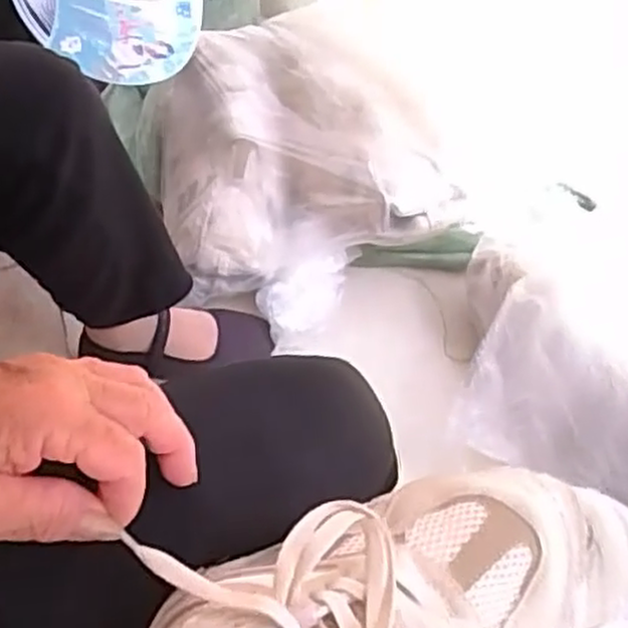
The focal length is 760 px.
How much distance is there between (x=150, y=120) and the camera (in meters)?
1.038

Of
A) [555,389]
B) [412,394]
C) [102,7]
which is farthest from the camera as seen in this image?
[412,394]

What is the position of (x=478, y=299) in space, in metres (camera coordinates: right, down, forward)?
(0.197, -0.020, 0.930)

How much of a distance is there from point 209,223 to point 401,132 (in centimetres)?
24.9

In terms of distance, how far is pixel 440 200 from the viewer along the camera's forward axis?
0.860m

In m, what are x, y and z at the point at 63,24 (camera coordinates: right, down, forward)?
(-0.264, -0.306, 0.755)

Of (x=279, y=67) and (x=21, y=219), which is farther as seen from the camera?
(x=279, y=67)

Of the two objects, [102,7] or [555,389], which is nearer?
[555,389]

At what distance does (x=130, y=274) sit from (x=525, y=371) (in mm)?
370

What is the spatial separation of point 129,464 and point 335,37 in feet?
2.416

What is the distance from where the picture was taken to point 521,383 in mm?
712

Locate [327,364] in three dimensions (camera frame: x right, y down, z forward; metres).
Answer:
(0.007, 0.027, 0.429)

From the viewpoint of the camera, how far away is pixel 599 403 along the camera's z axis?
679 mm

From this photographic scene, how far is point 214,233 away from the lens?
2.870ft

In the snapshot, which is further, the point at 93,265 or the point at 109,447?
the point at 93,265

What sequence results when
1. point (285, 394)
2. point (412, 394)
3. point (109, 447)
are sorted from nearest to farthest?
point (109, 447), point (285, 394), point (412, 394)

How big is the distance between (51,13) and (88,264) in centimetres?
30.4

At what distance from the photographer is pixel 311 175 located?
0.886 meters

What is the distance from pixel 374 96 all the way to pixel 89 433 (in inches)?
27.42

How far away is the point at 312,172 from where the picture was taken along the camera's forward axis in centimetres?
88.5

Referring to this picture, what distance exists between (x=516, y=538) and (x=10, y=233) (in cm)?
45.7

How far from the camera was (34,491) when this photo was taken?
0.282 meters

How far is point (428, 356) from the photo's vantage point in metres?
0.982
